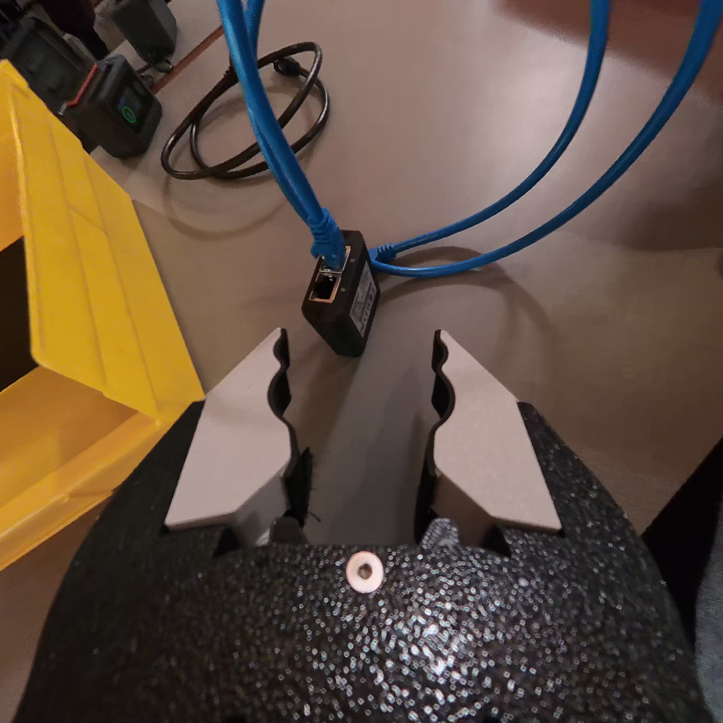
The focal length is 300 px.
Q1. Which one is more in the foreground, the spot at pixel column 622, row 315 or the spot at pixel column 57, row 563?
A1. spot at pixel column 622, row 315

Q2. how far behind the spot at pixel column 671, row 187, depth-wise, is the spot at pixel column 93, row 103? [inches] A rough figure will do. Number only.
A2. 4

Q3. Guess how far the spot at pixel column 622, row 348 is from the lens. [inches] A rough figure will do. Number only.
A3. 6

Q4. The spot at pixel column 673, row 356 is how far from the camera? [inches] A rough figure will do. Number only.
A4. 6

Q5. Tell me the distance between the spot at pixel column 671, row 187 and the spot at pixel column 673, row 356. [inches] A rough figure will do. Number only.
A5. 4

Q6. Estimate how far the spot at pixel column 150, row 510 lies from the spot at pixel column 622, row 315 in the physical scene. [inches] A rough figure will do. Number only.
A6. 8

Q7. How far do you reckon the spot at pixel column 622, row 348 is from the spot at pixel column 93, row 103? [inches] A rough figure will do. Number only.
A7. 18

